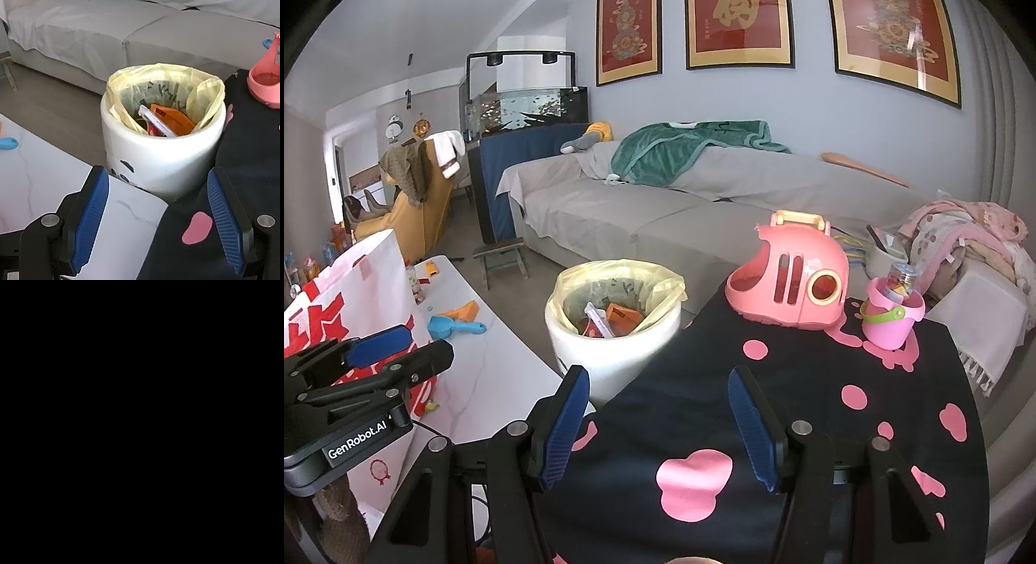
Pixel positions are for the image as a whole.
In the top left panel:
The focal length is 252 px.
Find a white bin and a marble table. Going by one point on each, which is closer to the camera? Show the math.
White bin: at (164, 151), depth ≈ 38.4 cm
Marble table: at (25, 159), depth ≈ 48.1 cm
Comparison: 38.4 < 48.1
Closer: white bin
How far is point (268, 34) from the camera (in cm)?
106.8
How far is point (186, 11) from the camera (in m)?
1.353
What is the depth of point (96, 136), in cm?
114.4
